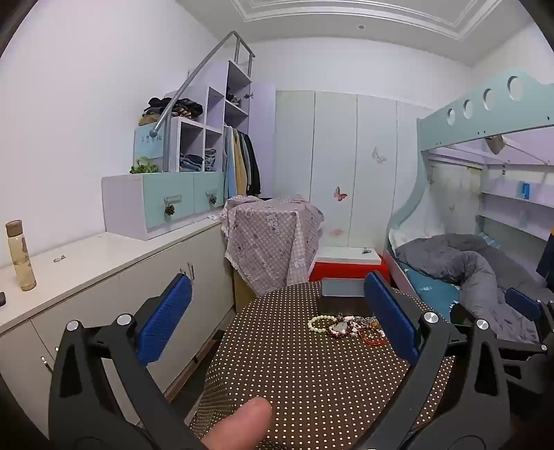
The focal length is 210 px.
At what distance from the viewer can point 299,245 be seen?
4.039 ft

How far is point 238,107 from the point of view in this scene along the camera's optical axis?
1722mm

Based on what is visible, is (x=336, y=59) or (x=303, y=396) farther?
(x=336, y=59)

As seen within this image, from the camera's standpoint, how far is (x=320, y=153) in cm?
186.0

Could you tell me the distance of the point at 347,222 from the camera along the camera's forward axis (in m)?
1.918

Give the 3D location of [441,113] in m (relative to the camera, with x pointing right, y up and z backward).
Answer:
(1.225, 0.761, -1.124)

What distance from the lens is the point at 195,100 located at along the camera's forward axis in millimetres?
1145

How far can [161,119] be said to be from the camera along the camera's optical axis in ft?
2.737

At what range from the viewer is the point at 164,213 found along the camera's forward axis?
0.905 meters

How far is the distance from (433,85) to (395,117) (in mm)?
690

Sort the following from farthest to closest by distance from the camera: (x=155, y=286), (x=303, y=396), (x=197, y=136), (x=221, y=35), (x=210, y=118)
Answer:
(x=221, y=35) > (x=210, y=118) > (x=197, y=136) > (x=155, y=286) > (x=303, y=396)

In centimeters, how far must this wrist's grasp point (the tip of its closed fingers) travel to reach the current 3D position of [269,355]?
33.5

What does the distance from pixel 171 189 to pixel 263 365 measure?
2.881 feet

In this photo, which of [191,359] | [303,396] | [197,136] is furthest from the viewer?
[197,136]

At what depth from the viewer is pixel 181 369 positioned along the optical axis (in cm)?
80.7

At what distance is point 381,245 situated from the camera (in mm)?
1877

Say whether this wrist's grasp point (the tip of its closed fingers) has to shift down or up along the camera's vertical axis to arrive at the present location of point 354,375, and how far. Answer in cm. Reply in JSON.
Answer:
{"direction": "down", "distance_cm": 26.2}

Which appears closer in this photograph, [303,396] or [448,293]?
[303,396]

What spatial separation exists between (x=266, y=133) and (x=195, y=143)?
81.5cm

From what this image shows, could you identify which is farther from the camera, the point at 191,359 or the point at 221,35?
the point at 221,35

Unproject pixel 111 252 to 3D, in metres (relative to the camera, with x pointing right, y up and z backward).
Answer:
(-0.648, -0.147, -0.638)

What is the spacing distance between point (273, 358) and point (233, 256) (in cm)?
103.7

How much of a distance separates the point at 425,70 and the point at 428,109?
1.567 feet

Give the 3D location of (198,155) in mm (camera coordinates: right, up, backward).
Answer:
(-485, 355, -1202)

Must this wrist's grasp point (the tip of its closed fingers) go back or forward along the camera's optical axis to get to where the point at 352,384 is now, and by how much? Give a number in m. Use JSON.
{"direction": "forward", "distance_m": 0.141}

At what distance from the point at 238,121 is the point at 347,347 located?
1.960 metres

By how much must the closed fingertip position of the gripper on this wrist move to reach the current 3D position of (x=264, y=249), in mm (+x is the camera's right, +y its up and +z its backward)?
(-84, -179, -1185)
